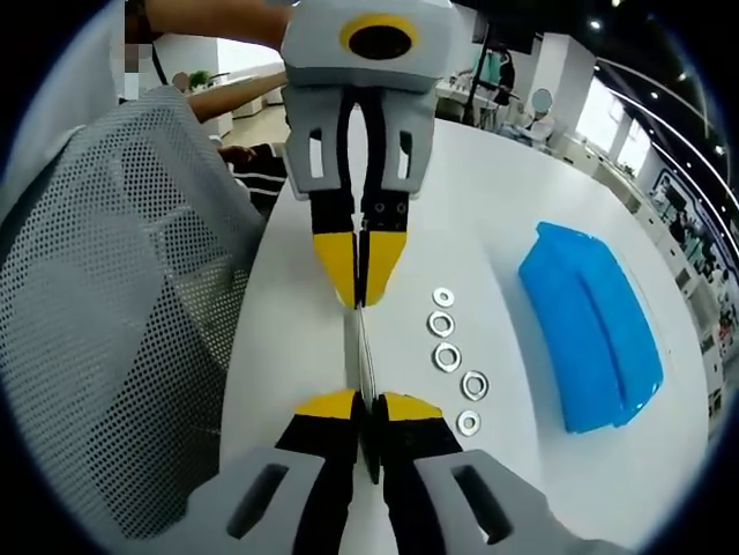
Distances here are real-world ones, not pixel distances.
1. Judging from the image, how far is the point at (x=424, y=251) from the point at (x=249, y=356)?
Approximately 15.1 centimetres.
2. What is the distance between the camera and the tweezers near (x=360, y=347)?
It's roughly 13.8 centimetres from the lens.
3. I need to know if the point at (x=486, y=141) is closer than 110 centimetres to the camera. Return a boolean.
true
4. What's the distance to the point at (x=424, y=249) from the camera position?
The depth is 19.8 centimetres.
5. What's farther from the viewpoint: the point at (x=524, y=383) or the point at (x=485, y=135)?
The point at (x=485, y=135) is the farther one.
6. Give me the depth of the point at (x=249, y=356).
It's about 12.7 centimetres away.
